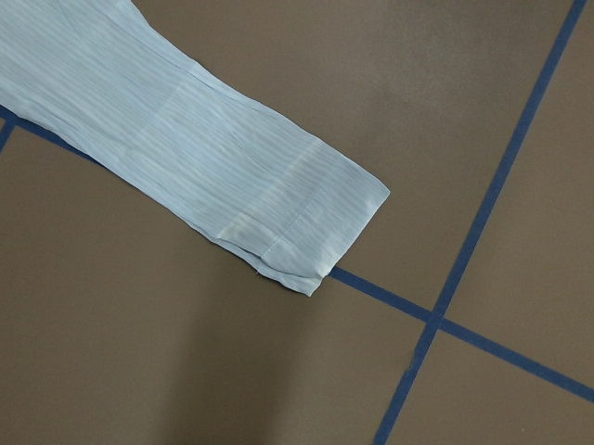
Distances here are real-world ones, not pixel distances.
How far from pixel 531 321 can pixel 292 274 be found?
0.196 meters

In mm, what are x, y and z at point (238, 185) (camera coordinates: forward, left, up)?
(363, 51, 30)

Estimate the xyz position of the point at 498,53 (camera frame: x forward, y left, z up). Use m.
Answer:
(0.367, -0.172, 0.144)

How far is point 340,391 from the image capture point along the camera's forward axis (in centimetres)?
34.7

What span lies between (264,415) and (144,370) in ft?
0.347

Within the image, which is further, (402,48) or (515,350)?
(402,48)

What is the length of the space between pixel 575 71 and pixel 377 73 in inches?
6.61

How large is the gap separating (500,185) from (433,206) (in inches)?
2.28

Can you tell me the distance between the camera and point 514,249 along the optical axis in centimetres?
35.2

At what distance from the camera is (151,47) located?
14.87 inches

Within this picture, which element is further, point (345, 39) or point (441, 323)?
point (345, 39)

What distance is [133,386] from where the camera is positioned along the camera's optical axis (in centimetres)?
35.3

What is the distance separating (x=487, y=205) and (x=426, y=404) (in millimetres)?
170

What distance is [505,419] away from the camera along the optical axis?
1.118 feet

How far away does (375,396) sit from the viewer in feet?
1.134

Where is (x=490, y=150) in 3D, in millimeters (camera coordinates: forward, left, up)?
(359, -161, 59)

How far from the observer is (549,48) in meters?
0.366

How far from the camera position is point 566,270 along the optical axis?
0.349 metres

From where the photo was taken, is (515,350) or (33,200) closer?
(515,350)

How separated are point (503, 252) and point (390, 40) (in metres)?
0.204

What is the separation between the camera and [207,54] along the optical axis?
0.376 metres
